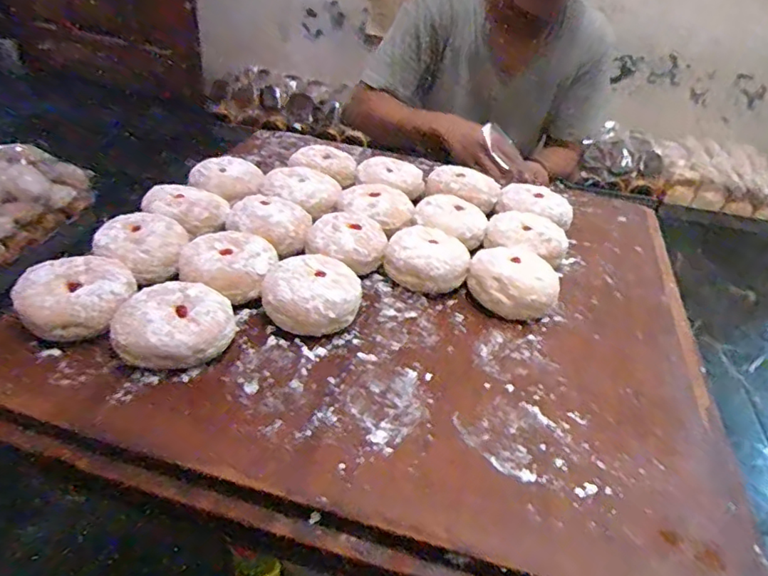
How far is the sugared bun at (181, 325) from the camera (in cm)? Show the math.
Opposite edges: (109, 329), (238, 328)
True size ≈ 10.4 cm
Size in the image = √((238 - 109)² + (329 - 328)²) = 129 px
Focal length ≈ 550 px
Depth = focal length · true size / size in the image = 550 · 10.4 / 129 = 44.3 cm
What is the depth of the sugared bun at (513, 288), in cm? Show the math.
Opposite edges: (466, 283), (559, 283)
True size ≈ 9.1 cm
Size in the image = 559 - 466 = 93 px
Depth = focal length · true size / size in the image = 550 · 9.1 / 93 = 53.8 cm
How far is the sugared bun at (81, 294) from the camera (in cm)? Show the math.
Opposite edges: (12, 308), (137, 287)
True size ≈ 10.5 cm
Size in the image = √((137 - 12)² + (308 - 287)²) = 127 px
Depth = focal length · true size / size in the image = 550 · 10.5 / 127 = 45.5 cm
